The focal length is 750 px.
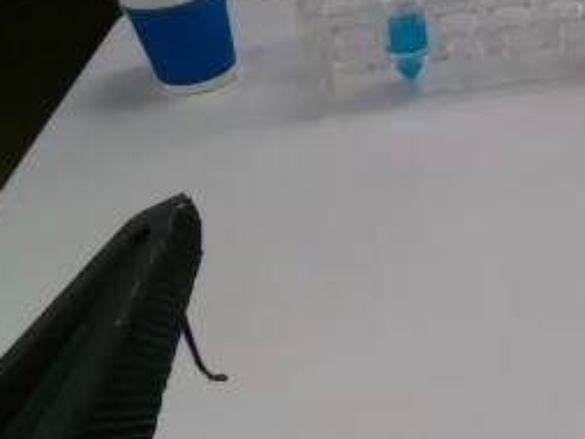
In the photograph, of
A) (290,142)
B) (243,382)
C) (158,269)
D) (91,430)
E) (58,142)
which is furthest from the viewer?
(58,142)

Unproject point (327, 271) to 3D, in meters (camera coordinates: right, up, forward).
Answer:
(0.018, -0.026, 0.376)

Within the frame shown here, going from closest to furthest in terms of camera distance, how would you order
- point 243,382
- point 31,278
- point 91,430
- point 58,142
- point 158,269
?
point 91,430
point 158,269
point 243,382
point 31,278
point 58,142

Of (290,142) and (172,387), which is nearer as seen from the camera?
(172,387)

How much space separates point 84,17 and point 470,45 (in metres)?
2.75

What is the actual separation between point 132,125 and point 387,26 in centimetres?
19.0

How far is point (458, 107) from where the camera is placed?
1.543 feet

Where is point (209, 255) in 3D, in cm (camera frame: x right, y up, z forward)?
(-4.2, -1.9, 40.7)

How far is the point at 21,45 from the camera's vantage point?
9.512 ft

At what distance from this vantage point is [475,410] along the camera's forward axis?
11.43 inches

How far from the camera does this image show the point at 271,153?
474mm

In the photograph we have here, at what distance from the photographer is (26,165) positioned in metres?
0.52

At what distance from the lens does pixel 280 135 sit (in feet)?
1.60

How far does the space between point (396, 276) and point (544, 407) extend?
10.4 cm

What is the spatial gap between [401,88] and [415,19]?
50 mm

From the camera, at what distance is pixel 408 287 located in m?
0.35

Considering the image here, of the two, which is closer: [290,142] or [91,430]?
[91,430]

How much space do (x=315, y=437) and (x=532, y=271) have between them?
129 mm

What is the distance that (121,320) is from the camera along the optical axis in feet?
0.31

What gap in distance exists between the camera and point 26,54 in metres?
2.83

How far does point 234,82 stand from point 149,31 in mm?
68

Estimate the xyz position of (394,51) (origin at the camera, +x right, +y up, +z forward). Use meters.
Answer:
(0.066, 0.107, 0.480)

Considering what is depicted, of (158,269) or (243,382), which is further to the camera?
(243,382)
